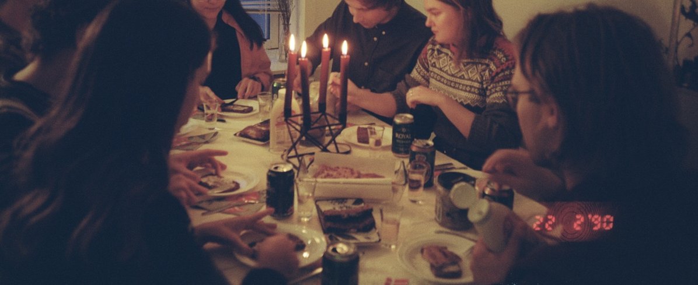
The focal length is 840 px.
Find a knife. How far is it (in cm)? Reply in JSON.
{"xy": [228, 207], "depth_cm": 204.4}
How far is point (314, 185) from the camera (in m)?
2.033
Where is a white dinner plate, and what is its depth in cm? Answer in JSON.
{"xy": [296, 231], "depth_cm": 190.1}
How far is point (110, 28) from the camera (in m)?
1.627
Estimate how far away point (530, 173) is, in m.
2.061
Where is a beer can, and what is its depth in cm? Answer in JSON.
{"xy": [280, 189], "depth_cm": 196.7}
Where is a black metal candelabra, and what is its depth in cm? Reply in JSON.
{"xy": [306, 135], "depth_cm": 234.9}
